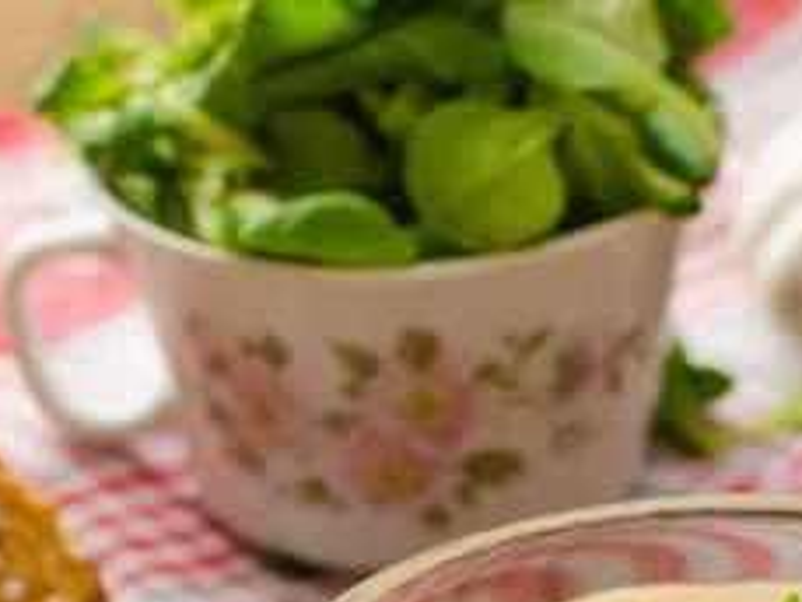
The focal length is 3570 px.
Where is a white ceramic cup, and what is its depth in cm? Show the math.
Position in the image: (383, 383)
Edges: (19, 362), (649, 390)
Size in the image = √((649 − 19)² + (390 − 362)²) = 631 px
True size ≈ 10.4 cm
Distance from the camera = focal length × true size / size in the image = 3570 × 10.4 / 631 = 58.8 cm
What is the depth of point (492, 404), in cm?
58.2
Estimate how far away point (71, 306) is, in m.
0.696
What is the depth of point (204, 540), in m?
0.619
